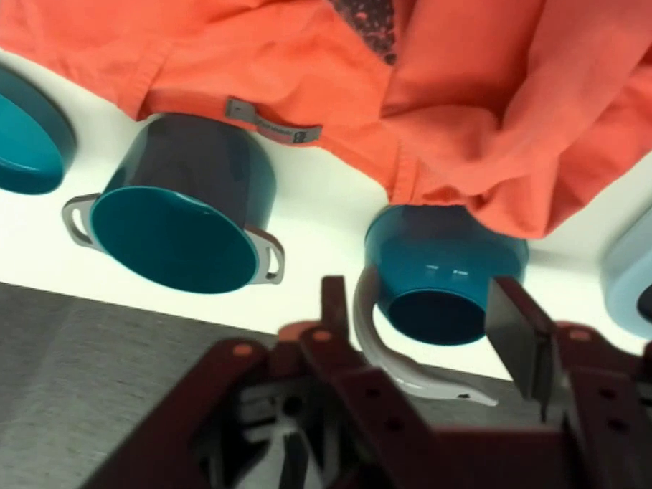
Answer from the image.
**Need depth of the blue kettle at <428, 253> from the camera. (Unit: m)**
~0.362 m.

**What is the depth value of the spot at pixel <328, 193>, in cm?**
~40.6 cm.

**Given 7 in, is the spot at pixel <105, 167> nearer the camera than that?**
No.

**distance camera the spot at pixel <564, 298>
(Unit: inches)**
~18.3 in.

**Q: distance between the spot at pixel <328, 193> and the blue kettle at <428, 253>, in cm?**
~9.3 cm.

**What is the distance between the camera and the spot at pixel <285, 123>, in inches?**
~13.7 in.

